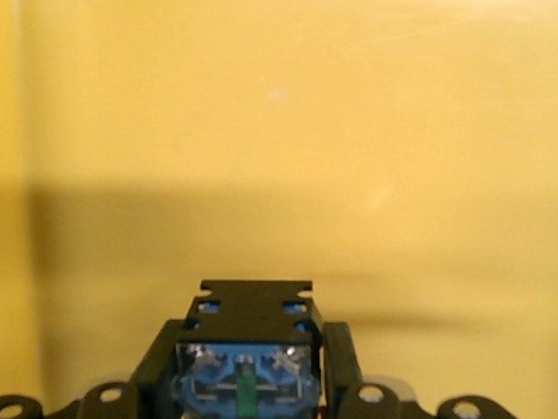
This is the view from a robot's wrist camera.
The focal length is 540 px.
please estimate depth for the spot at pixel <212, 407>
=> Approximately 0.131m.
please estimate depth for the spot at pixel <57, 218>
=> Approximately 0.187m.
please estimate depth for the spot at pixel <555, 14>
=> Approximately 0.169m.
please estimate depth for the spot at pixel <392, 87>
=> Approximately 0.175m.
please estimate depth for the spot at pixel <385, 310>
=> Approximately 0.193m.
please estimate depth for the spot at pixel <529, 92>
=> Approximately 0.175m.
